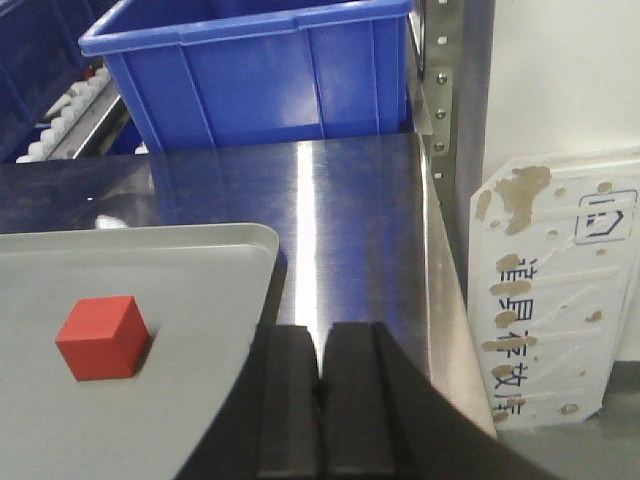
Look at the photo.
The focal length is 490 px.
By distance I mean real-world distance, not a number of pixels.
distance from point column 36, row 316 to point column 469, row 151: 68.0cm.
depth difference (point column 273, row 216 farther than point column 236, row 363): 14.2cm.
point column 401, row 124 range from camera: 58.9cm.
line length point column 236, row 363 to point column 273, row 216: 16.9cm.
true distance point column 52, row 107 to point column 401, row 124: 59.5cm.
